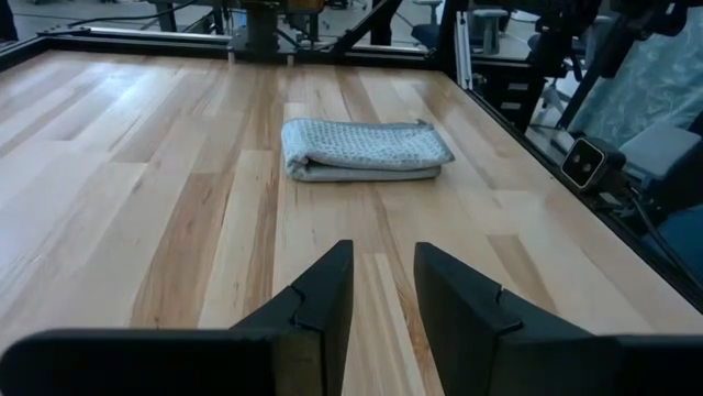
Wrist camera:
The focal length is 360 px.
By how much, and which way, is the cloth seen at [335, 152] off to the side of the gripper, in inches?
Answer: 1.3 inches to the left
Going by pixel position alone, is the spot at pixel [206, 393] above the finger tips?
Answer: no
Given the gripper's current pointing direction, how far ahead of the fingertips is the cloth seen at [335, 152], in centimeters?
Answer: around 29.3 centimeters
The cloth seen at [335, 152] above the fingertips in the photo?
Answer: yes
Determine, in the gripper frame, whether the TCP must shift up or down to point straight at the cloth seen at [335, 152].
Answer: down
